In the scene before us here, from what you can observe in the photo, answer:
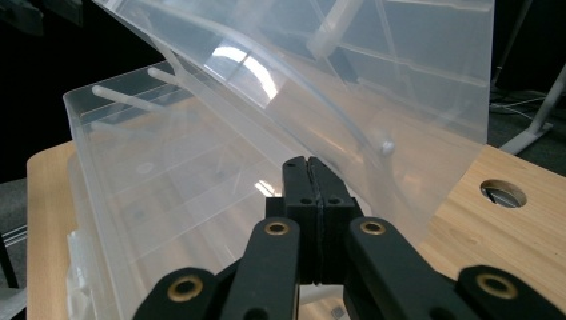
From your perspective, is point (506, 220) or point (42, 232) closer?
point (506, 220)

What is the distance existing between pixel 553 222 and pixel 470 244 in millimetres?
106

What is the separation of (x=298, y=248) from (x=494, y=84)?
2.285 meters

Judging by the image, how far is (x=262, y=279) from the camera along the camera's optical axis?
55mm

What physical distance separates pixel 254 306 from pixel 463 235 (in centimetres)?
34.6

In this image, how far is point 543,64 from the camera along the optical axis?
159.7cm

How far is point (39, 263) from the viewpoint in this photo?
341mm

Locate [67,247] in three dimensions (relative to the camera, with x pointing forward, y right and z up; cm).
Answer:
(35.6, -26.6, -10.7)

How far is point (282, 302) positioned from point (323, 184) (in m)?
0.047

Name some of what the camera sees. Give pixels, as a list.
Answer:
- lid (373,80)

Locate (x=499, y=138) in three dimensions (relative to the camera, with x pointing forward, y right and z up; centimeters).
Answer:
(144.7, 109.8, 11.6)

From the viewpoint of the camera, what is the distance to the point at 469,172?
39.4 centimetres

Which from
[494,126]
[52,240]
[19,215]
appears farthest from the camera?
[494,126]

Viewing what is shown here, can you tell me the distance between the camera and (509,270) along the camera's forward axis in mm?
286

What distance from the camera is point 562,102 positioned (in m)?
1.575

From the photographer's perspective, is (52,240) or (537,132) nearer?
(52,240)

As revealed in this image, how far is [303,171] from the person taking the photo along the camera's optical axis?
0.103 meters

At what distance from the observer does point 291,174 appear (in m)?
0.099
